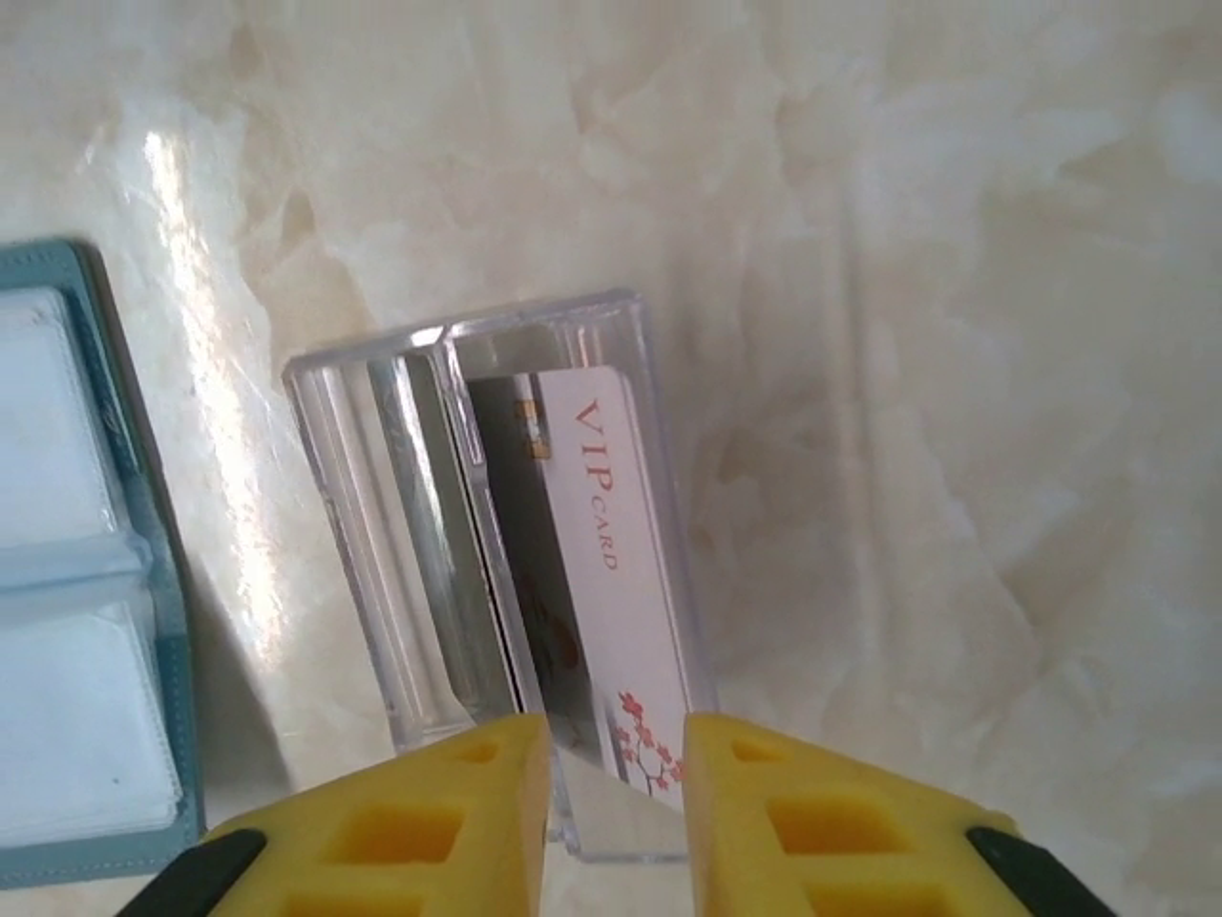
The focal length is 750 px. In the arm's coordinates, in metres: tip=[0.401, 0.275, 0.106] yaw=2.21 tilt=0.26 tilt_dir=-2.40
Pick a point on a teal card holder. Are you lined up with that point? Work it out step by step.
Teal card holder: pixel (90, 583)
Where the gripper would land: (623, 535)
Error right in the picture ≈ -0.129 m
Error up in the picture ≈ -0.009 m
Picture right, in the arm's axes = (cos(yaw), sin(yaw)) = (cos(2.21), sin(2.21)) = (-0.597, 0.803)
Picture up, in the arm's axes = (-sin(yaw), cos(yaw)) = (-0.803, -0.597)
Move = error right × picture right + error up × picture up = -0.129 × (-0.597, 0.803) + (-0.009) × (-0.803, -0.597) = (0.084, -0.098) m
Target = tip + move = (0.401, 0.275) + (0.084, -0.098) = (0.485, 0.177) m
Distance to move = √(0.084² + (-0.098)²) = 0.129 m
Lined up (within 0.02 m)? 0.129 ≥ 0.02, so no
